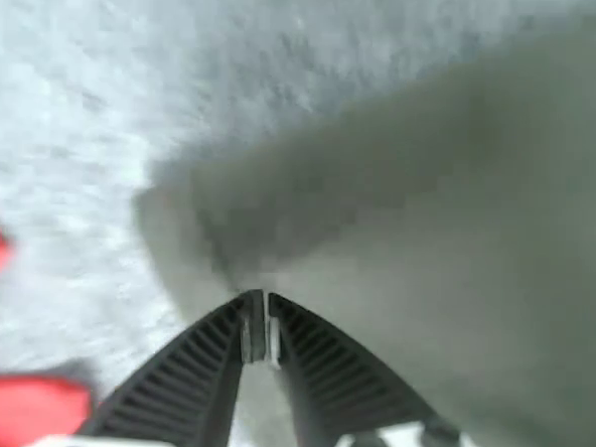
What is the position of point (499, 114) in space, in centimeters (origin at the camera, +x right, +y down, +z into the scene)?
(5.5, -3.0, 12.6)

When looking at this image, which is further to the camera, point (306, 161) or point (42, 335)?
point (42, 335)

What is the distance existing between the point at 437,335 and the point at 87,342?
0.117 metres

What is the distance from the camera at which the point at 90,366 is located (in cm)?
15.5

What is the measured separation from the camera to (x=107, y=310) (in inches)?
5.81

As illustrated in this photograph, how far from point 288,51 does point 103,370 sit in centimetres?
12.1

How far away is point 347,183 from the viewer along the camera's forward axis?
5.23 inches

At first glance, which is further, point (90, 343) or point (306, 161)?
point (90, 343)

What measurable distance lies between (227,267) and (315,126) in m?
0.052

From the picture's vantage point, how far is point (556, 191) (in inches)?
5.28

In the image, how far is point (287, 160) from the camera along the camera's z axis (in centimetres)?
13.0

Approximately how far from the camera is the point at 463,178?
5.21 inches

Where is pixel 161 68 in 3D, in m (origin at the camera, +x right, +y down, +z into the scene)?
(-0.036, -0.041, 0.121)

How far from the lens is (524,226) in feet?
0.452

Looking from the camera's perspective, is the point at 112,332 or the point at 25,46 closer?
the point at 25,46

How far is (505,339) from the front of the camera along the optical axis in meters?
0.152

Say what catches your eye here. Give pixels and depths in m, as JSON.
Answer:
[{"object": "olive shirt", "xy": [422, 234], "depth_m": 0.138}]

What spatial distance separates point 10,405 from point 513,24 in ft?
0.634
